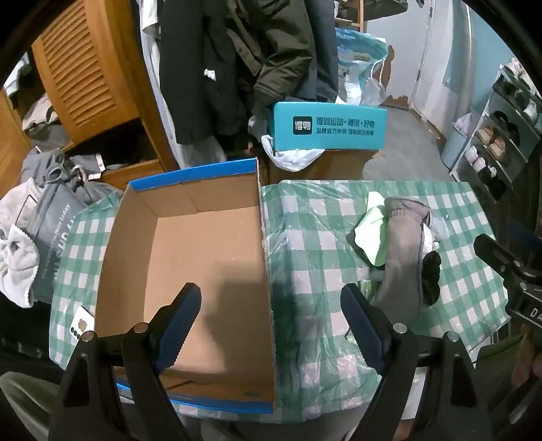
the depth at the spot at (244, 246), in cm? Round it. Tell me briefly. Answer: 34 cm.
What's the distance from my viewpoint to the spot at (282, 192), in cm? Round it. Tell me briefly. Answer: 37 cm, roughly.
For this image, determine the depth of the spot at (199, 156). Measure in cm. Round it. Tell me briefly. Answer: It's 73 cm away.
